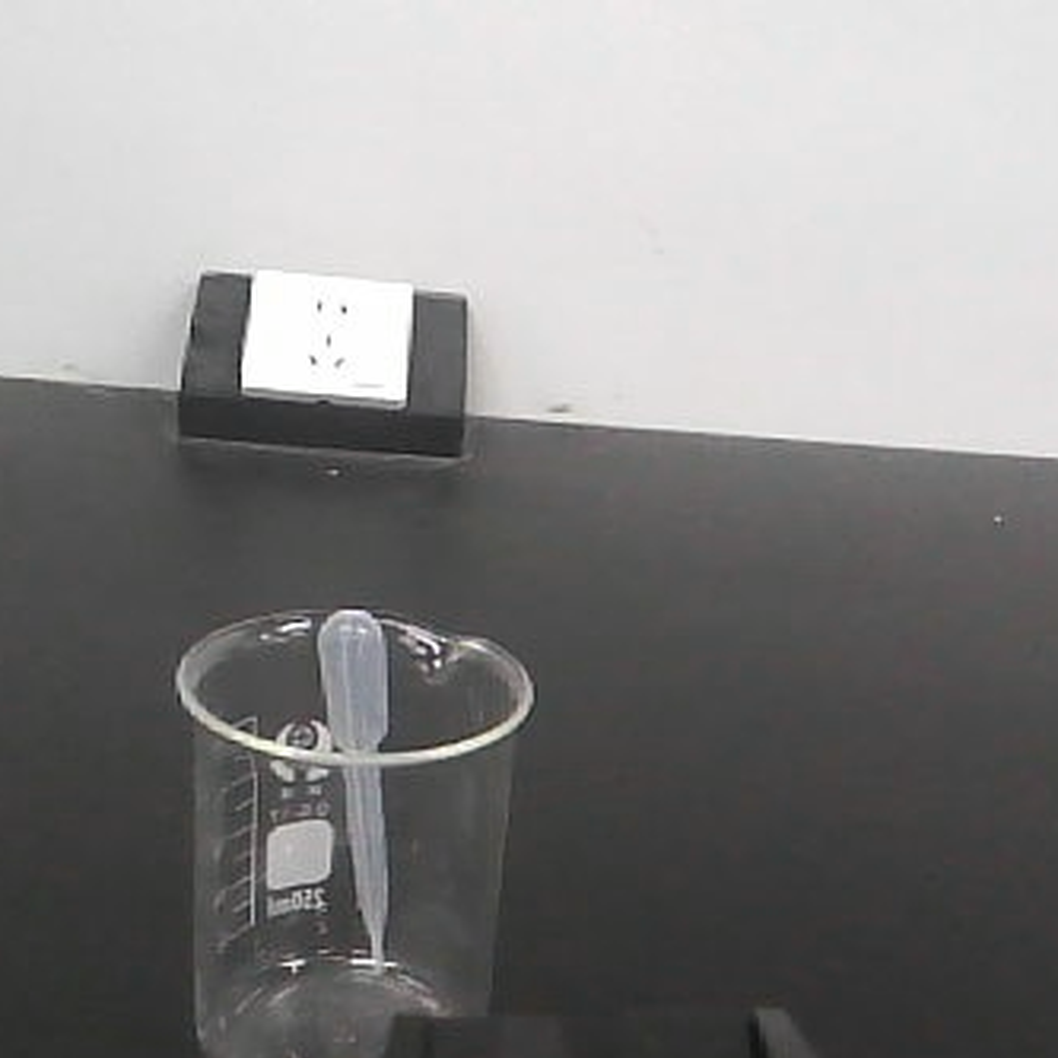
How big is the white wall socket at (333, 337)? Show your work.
True span ≈ 8.6 cm
Edge pixels: (244, 329), (409, 345)
Span in pixels = √((409 - 244)² + (345 - 329)²) = 166 px
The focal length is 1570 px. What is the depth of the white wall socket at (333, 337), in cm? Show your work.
Depth = focal length × true span / span in pixels = 1570 × 8.6 / 166 = 81.3 cm
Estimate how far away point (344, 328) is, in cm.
84.0
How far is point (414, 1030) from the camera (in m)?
0.112
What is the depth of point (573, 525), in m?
0.746
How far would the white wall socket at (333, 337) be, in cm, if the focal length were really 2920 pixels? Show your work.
Depth = focal length × true span / span in pixels = 2920 × 8.6 / 166 = 151.3 cm
